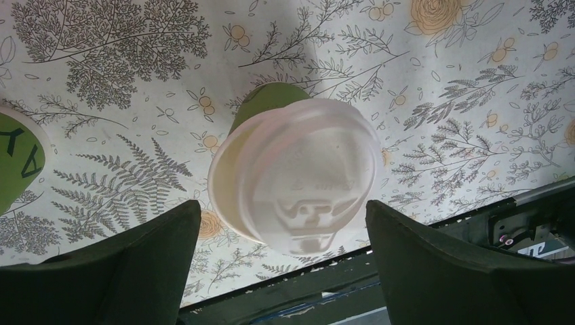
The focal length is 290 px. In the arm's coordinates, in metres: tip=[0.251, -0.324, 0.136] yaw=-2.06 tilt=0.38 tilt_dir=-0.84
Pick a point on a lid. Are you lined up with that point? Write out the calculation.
Lid: at (306, 166)
Spot straight below the gripper: (284, 202)
Offset right in the image ≈ 0.011 m
Offset up in the image ≈ 0.020 m
Image right, in the arm's axes = (cos(yaw), sin(yaw)) = (cos(-2.06), sin(-2.06)) = (-0.470, -0.883)
Image up, in the arm's axes = (-sin(yaw), cos(yaw)) = (0.883, -0.470)
Move = offset right × image right + offset up × image up = 0.011 × (-0.470, -0.883) + 0.020 × (0.883, -0.470) = (0.012, -0.019) m
New position = tip + move = (0.251, -0.324) + (0.012, -0.019) = (0.263, -0.343) m
Length of the move = √(0.012² + (-0.019)²) = 0.022 m
Lined up (within 0.02 m)? 0.022 ≥ 0.02, so no
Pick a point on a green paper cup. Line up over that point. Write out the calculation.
Green paper cup: at (24, 142)
Spot straight below the gripper: (284, 202)
Offset right in the image ≈ -0.183 m
Offset up in the image ≈ -0.001 m
Image right, in the arm's axes = (cos(yaw), sin(yaw)) = (cos(-2.06), sin(-2.06)) = (-0.470, -0.883)
Image up, in the arm's axes = (-sin(yaw), cos(yaw)) = (0.883, -0.470)
Move = offset right × image right + offset up × image up = -0.183 × (-0.470, -0.883) + (-0.001) × (0.883, -0.470) = (0.085, 0.162) m
New position = tip + move = (0.251, -0.324) + (0.085, 0.162) = (0.336, -0.162) m
Length of the move = √(0.085² + 0.162²) = 0.183 m
Lined up already (within 0.02 m)? 0.183 ≥ 0.02, so no
